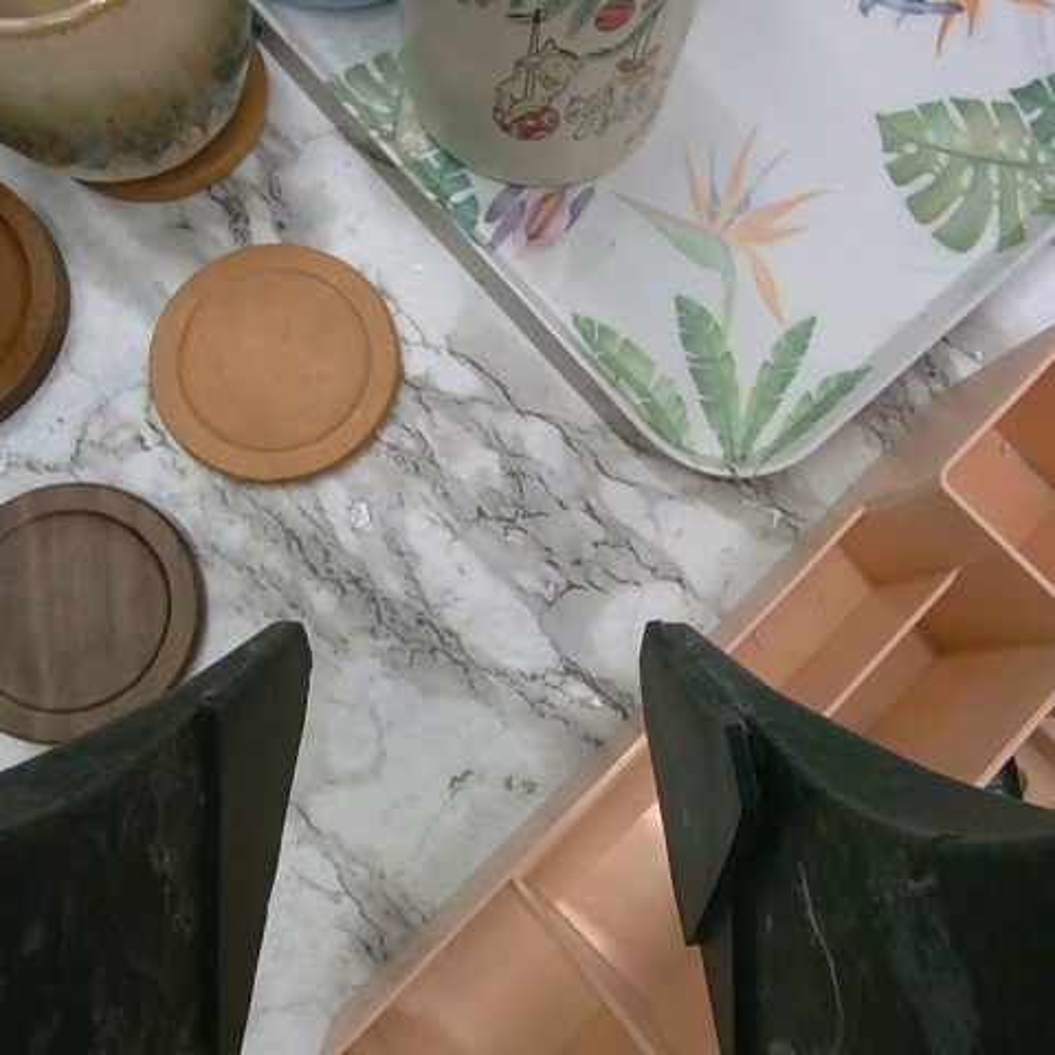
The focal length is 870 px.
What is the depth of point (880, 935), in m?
0.061
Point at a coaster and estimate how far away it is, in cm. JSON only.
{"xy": [273, 361], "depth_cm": 31.2}
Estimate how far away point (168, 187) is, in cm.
32.1
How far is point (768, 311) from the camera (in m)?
0.329
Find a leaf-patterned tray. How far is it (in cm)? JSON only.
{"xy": [849, 165], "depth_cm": 34.0}
